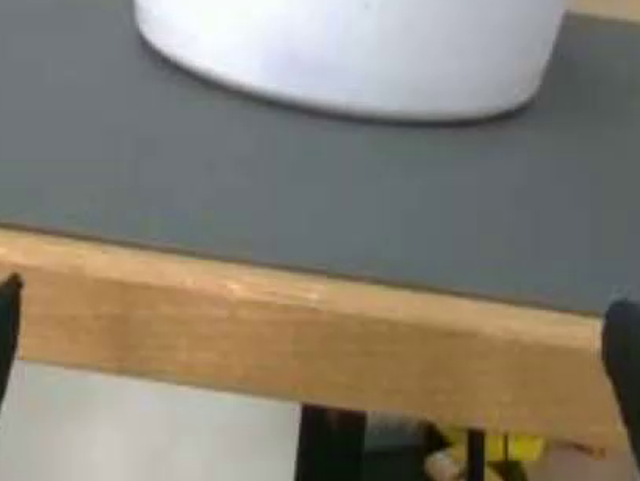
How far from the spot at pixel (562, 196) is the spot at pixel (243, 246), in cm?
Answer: 12.4cm.
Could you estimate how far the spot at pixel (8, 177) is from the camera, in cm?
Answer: 22.4cm.
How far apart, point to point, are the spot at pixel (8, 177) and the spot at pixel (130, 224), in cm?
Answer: 4.4cm.
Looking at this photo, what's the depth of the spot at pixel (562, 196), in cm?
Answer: 27.6cm.
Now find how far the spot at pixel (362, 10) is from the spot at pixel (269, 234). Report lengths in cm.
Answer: 9.1cm.
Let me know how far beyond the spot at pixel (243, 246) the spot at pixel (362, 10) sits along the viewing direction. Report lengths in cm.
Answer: 7.1cm.
